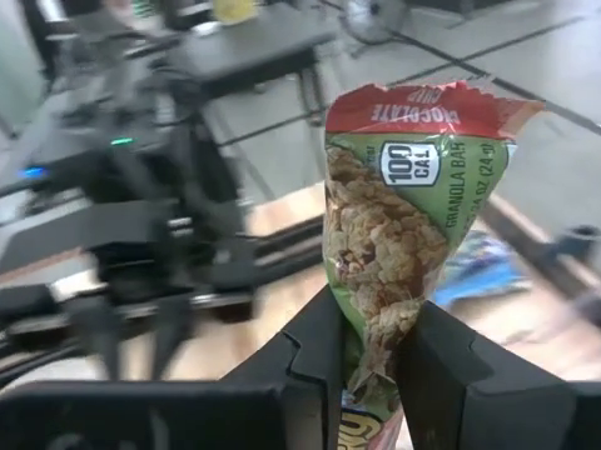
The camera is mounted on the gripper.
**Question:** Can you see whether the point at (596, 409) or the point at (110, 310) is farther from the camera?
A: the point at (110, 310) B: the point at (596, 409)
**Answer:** A

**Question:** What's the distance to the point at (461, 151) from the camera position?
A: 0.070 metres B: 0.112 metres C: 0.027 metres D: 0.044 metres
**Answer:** A

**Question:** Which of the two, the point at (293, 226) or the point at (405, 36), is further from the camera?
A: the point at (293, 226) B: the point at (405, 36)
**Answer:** B

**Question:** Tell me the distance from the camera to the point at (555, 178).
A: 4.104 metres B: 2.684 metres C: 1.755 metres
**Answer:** C

